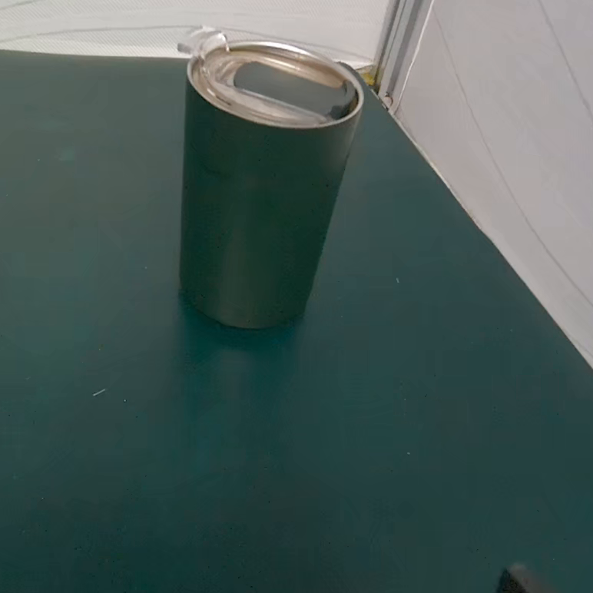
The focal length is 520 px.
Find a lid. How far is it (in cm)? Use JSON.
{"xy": [269, 81], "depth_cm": 24.7}
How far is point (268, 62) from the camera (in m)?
0.253
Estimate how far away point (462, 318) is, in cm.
33.2
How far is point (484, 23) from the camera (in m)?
0.442
